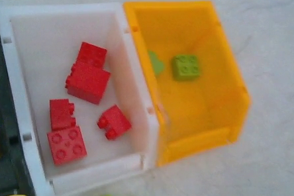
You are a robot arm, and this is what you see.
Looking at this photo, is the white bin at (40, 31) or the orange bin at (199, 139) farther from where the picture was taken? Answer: the orange bin
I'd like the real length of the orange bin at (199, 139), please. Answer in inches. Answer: 7.1 inches
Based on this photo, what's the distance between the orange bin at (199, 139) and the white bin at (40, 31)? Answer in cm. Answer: 20.8 centimetres
